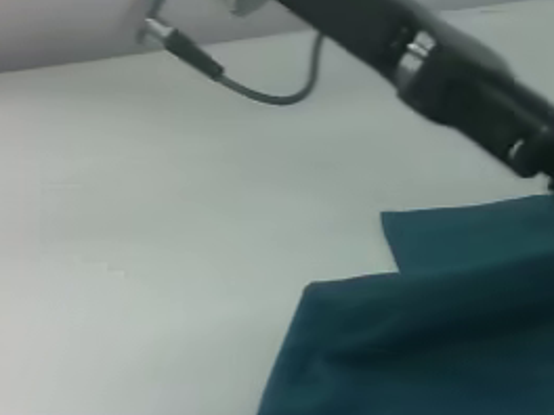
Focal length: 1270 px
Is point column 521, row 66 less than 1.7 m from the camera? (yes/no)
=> yes
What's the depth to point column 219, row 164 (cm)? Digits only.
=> 71.5
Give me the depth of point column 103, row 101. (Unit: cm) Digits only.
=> 79.9
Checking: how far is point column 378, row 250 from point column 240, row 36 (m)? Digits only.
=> 0.325
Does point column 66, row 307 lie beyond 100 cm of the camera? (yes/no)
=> no
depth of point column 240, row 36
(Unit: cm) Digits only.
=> 90.1
